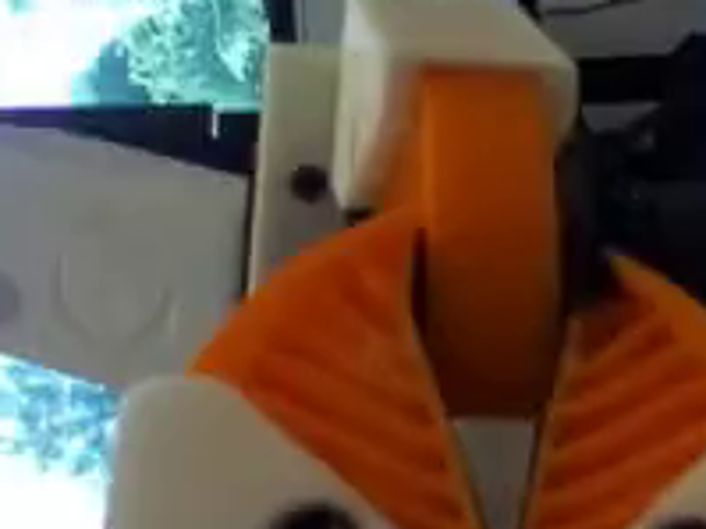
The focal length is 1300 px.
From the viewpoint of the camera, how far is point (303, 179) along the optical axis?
28.2 centimetres

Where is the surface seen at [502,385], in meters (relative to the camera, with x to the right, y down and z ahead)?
(0.021, 0.017, 0.183)

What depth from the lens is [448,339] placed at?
185 mm

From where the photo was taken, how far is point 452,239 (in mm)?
184

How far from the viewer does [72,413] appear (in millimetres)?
2567

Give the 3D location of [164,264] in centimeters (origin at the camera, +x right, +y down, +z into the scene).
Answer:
(-4.3, 0.0, 30.7)

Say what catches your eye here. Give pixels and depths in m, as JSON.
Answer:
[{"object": "small solid orange plastic wedge", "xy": [477, 250], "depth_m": 0.184}]

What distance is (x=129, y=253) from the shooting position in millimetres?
310

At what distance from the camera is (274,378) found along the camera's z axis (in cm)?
17.1

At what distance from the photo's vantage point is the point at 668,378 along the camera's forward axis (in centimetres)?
17.0

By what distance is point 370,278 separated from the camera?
181 mm
